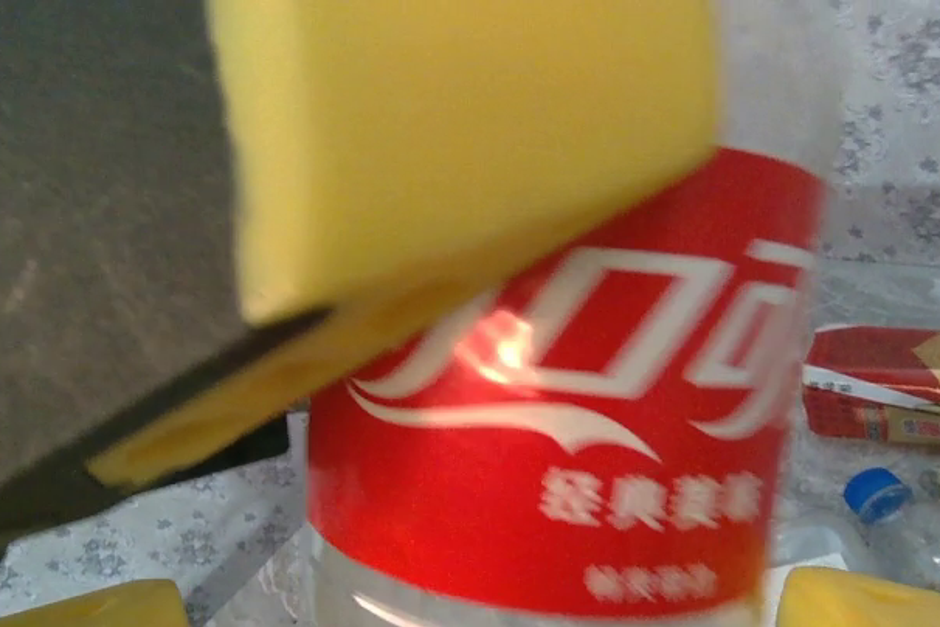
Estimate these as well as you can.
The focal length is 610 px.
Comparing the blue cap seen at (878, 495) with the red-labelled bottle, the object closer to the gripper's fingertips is the red-labelled bottle.
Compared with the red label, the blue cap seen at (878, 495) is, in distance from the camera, farther.
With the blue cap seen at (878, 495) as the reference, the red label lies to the left in the picture.
